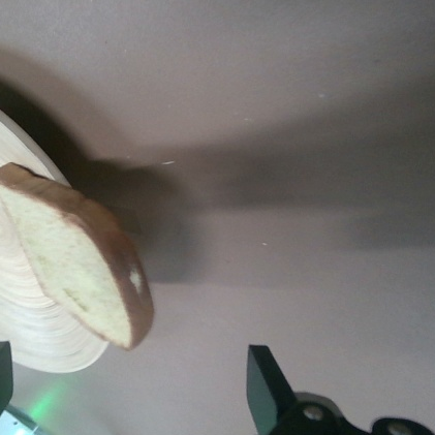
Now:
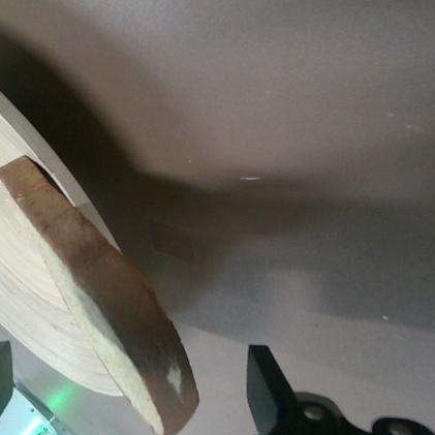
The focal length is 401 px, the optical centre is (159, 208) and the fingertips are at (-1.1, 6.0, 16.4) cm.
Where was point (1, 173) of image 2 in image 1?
out of view
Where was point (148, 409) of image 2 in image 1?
[118, 318]
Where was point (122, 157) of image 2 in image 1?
[78, 155]
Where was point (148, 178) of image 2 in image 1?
[99, 164]
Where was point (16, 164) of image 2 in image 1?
[3, 168]
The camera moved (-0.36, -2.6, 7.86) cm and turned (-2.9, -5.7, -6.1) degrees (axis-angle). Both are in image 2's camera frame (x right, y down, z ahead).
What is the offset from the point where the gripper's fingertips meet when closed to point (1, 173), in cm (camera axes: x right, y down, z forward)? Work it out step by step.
In image 1: out of view, so can't triangulate
Depth by eye: about 18.1 cm
Right of the camera = (x - centre x) * depth / focal length = (1 - 159) * 18.1 / 401 = -7.1 cm
Down from the camera = (y - centre y) * depth / focal length = (173 - 208) * 18.1 / 401 = -1.6 cm
Offset = (right, down, depth) - fingertips = (-7.1, -1.6, 18.1) - (-1.1, 6.0, 16.4) = (-6.0, -7.6, 1.7) cm
Between the fingers? no
